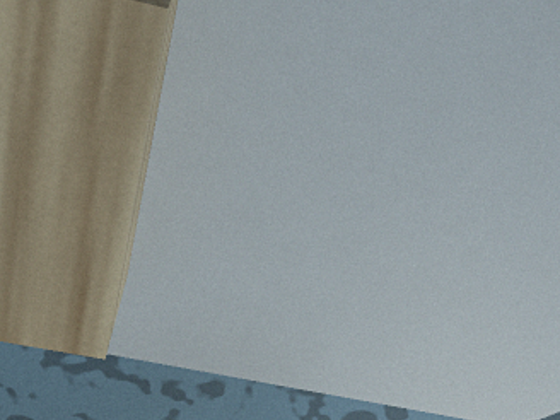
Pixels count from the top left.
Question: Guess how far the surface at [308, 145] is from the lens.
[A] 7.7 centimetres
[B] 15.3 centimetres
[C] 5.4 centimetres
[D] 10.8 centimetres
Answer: B

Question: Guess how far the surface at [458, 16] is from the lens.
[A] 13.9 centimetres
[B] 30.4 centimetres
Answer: A

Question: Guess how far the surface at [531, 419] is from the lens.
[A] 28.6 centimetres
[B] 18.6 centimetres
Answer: B

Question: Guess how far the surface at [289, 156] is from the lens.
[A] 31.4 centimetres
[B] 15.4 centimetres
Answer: B

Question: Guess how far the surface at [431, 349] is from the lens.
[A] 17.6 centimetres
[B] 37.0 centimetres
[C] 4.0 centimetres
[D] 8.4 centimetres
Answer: A

